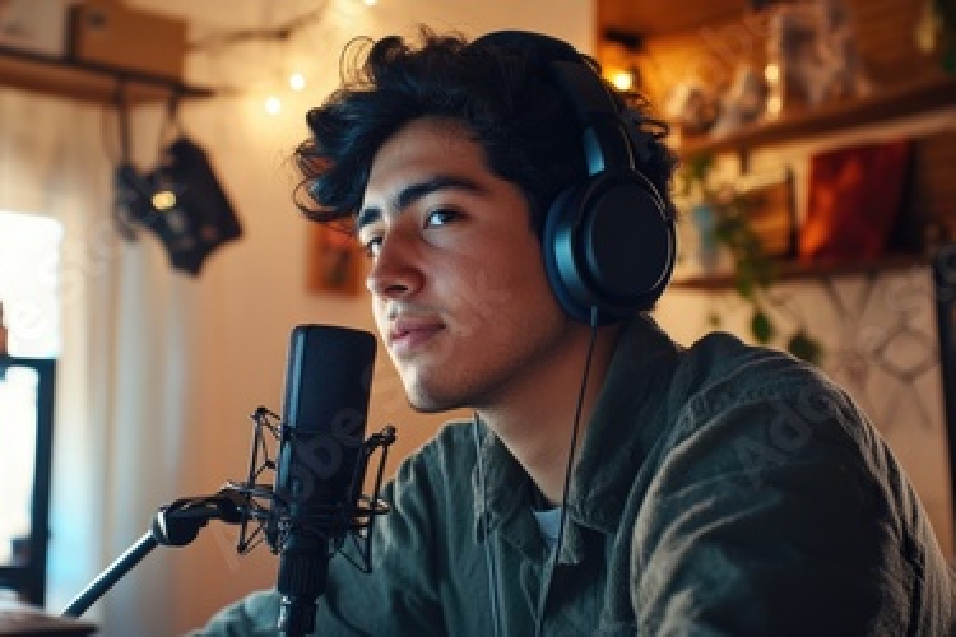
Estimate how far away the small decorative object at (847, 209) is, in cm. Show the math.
Edges: (856, 146), (856, 261)
Physical size: about 24.4 cm
Size in pixels = 261 - 146 = 115 px
Focal length: about 1340 px
Depth = focal length * physical size / size in pixels = 1340 * 24.4 / 115 = 284.3 cm
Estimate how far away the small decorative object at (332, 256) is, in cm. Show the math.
Edges: (336, 224), (336, 295)
Physical size: about 16.9 cm
Size in pixels = 295 - 224 = 71 px
Depth = focal length * physical size / size in pixels = 1340 * 16.9 / 71 = 319.0 cm
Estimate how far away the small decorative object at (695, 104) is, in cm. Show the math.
Edges: (692, 80), (692, 135)
Physical size: about 13.1 cm
Size in pixels = 135 - 80 = 55 px
Depth = focal length * physical size / size in pixels = 1340 * 13.1 / 55 = 319.2 cm
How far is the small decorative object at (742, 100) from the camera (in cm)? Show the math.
Edges: (757, 70), (717, 138)
Physical size: about 17.8 cm
Size in pixels = sqrt((757 - 717)^2 + (138 - 70)^2) = 79 px
Depth = focal length * physical size / size in pixels = 1340 * 17.8 / 79 = 301.9 cm
